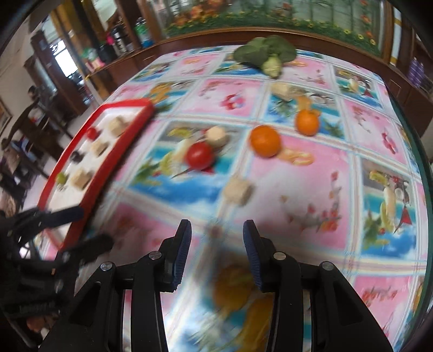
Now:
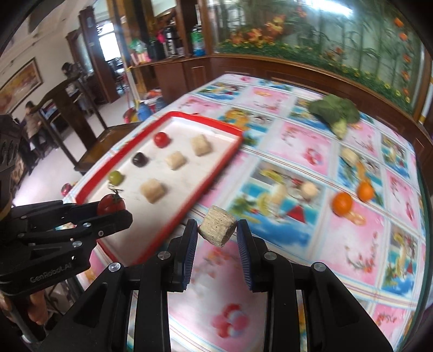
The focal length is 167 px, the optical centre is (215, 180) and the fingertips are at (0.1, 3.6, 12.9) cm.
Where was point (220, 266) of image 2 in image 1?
[125, 236]
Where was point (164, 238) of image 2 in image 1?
[86, 219]
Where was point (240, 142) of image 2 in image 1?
[149, 111]
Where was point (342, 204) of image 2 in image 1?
[261, 140]
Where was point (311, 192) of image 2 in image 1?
[219, 137]
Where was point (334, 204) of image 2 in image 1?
[253, 144]
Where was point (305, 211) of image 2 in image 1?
[216, 161]
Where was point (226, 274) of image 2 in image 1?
[130, 244]
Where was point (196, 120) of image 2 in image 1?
[118, 106]
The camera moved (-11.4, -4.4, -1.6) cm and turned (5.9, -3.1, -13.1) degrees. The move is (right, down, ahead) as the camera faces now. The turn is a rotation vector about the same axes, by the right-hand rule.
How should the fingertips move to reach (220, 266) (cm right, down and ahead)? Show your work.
Same point in image 1: (125, 236)
Lens distortion: too large to triangulate
Depth ≈ 17.9 cm
Right of the camera ≈ 0.6 cm
Down from the camera ≈ 10.2 cm
Offset = (right, down, depth) - fingertips = (0.6, 10.2, 17.9) - (0.1, 3.6, 12.9) = (0.5, 6.6, 5.0) cm
Between the fingers? no
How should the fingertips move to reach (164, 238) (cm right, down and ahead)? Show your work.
Same point in image 1: (86, 219)
Lens distortion: too large to triangulate
Depth ≈ 19.4 cm
Right of the camera ≈ -6.3 cm
Down from the camera ≈ 7.2 cm
Offset = (right, down, depth) - fingertips = (-6.3, 7.2, 19.4) - (0.1, 3.6, 12.9) = (-6.4, 3.6, 6.5) cm
Between the fingers? no
